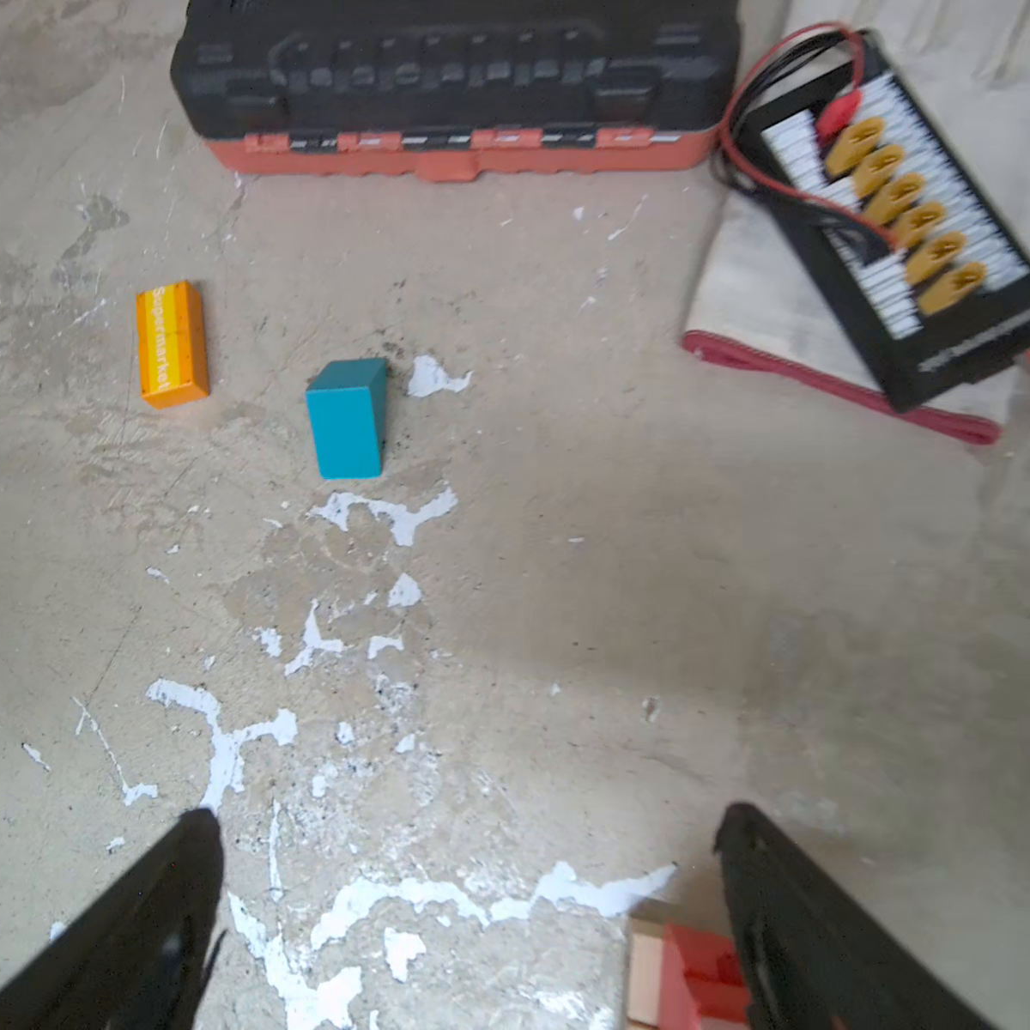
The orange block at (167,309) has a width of 1.3 inches.
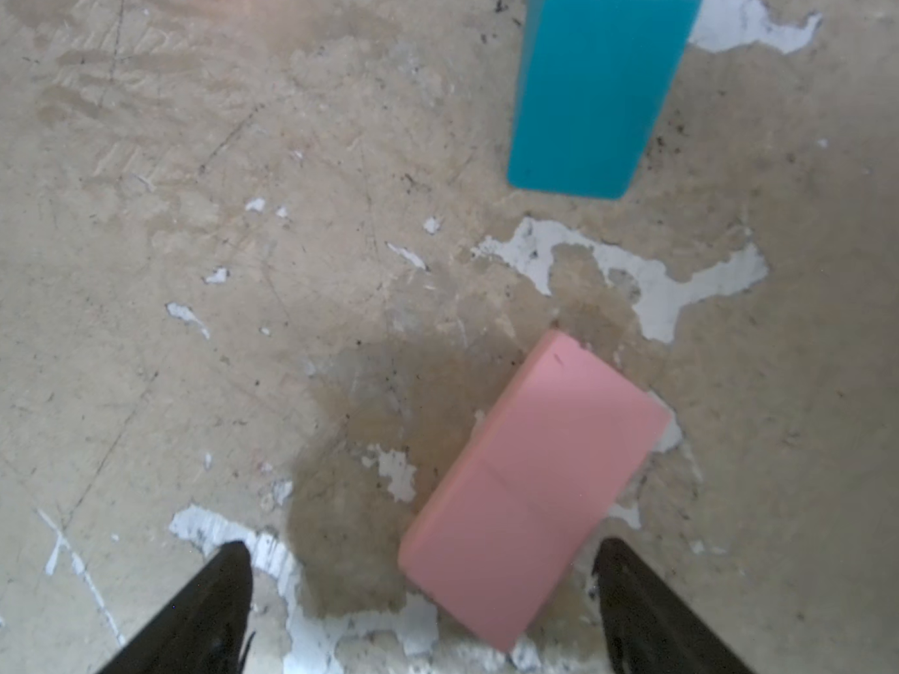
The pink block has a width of 1.2 inches.
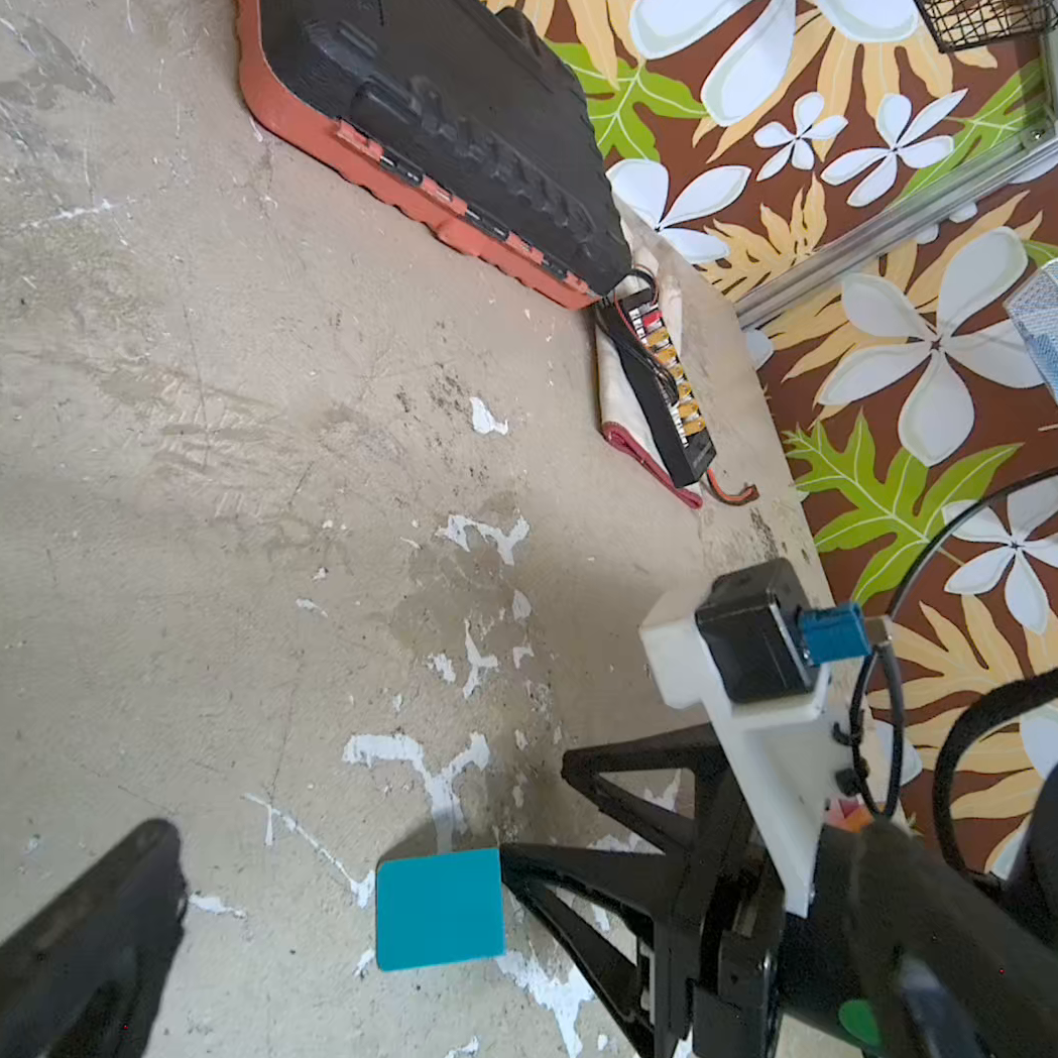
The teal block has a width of 1.6 inches.
